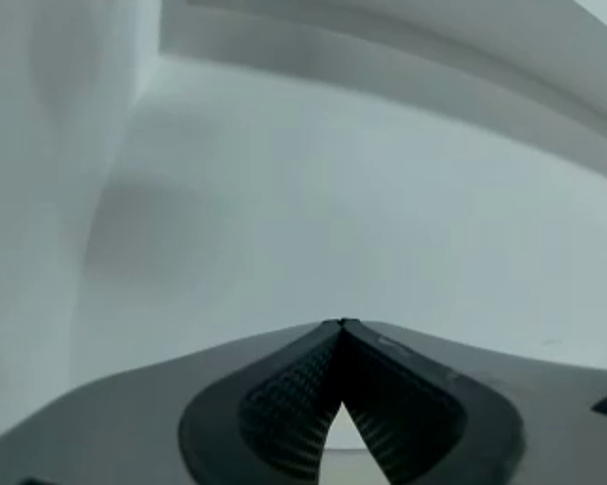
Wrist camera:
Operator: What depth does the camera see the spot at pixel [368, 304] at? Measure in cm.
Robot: I'd estimate 29.6 cm.
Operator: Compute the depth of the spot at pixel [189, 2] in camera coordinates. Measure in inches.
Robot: 11.1 in, roughly.
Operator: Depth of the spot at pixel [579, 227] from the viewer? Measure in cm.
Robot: Its depth is about 34.1 cm.
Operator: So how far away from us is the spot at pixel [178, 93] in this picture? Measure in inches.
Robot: Looks like 11.0 in.
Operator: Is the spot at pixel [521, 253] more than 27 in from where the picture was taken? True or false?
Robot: false
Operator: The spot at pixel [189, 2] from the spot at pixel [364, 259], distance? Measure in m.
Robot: Close to 0.395 m.
